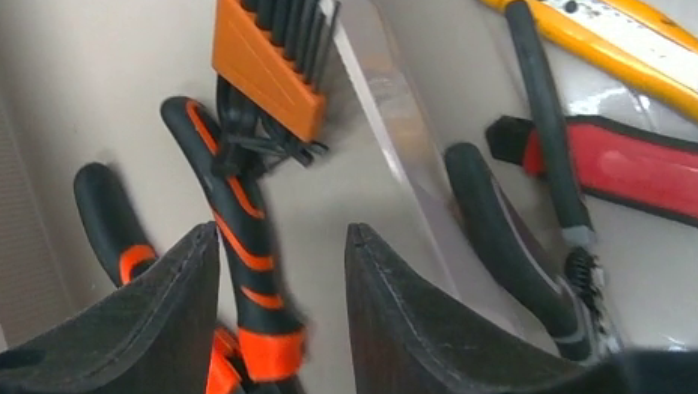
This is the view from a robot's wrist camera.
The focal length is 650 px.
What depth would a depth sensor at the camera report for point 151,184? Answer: Approx. 9.0 in.
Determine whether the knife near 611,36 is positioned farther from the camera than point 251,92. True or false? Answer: True.
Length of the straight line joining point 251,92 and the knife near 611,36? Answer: Approx. 6.3 in.
